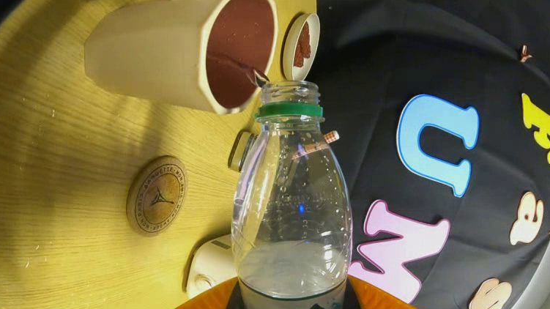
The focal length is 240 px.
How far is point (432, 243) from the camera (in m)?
0.632
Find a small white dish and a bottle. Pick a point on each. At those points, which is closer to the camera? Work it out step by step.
Small white dish: pixel (291, 69), depth: about 45.8 cm
Bottle: pixel (291, 215), depth: about 9.7 cm
Compare the depths: 9.7 < 45.8
Closer: bottle
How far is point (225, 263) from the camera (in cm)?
30.9
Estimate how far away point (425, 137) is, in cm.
64.9
